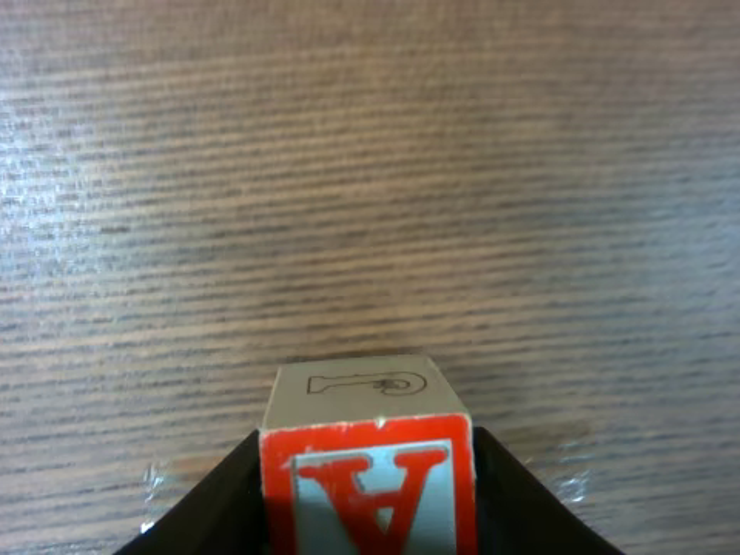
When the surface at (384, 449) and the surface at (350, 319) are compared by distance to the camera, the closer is the surface at (384, 449).
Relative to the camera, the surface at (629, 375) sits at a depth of 103 mm.
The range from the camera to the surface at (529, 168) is 97 mm.
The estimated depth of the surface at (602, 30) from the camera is 94 mm.
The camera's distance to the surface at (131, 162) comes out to 91 mm.
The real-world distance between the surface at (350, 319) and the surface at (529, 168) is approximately 45 mm.
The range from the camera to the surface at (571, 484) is 106 mm.
